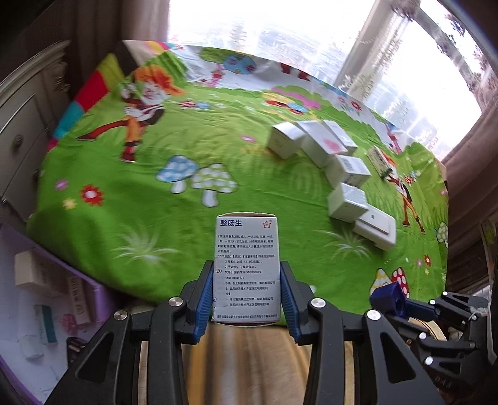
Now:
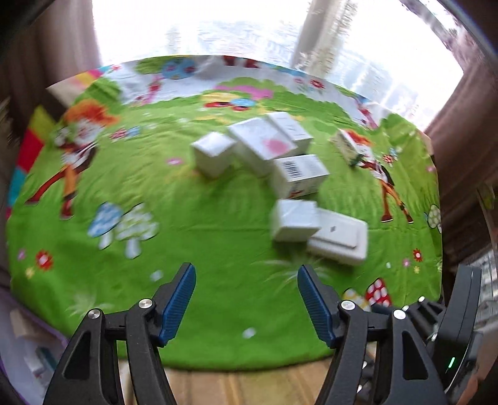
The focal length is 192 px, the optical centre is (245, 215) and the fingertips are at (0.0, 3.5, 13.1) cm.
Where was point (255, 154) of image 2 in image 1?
[321, 147]
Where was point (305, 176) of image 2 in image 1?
[357, 172]
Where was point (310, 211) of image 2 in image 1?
[361, 196]
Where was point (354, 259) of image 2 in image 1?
[387, 243]
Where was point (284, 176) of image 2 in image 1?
[342, 167]
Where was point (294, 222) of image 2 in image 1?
[352, 200]
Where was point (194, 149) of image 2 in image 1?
[269, 131]
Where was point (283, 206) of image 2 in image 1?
[343, 187]
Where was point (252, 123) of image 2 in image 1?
[314, 124]
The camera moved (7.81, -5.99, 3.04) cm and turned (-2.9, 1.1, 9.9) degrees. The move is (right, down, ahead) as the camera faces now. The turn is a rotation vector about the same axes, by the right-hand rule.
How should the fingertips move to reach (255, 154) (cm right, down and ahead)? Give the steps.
In image 1: (321, 147)
Lens distortion: too large to triangulate
Depth ≈ 24.5 cm
Right of the camera ≈ 1.3 cm
Down from the camera ≈ -8.1 cm
From the fingertips = (right, down, depth) − fingertips = (1.3, -8.1, 24.5) − (0.0, 3.5, 13.1) = (1.3, -11.6, 11.4) cm
Would closing now pinch that exact spot? no
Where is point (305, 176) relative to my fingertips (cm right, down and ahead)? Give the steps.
In image 1: (357, 172)
Lens distortion: too large to triangulate
Depth ≈ 22.5 cm
Right of the camera ≈ 7.4 cm
Down from the camera ≈ -4.7 cm
From the fingertips = (right, down, depth) − fingertips = (7.4, -4.7, 22.5) − (0.0, 3.5, 13.1) = (7.4, -8.2, 9.4) cm
Would closing now pinch that exact spot? no
